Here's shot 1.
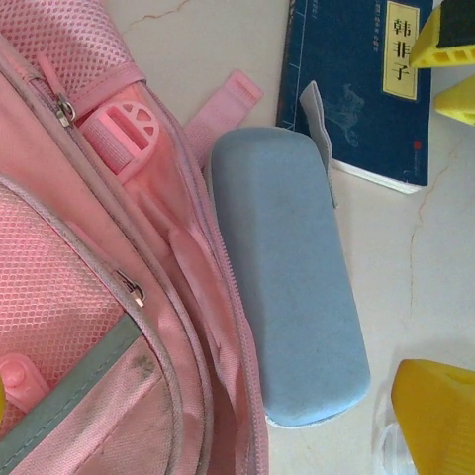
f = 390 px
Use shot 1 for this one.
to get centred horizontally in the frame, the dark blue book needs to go left.
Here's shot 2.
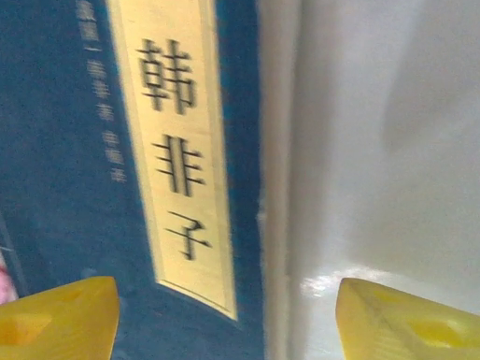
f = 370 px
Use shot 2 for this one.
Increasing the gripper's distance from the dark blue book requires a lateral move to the right.
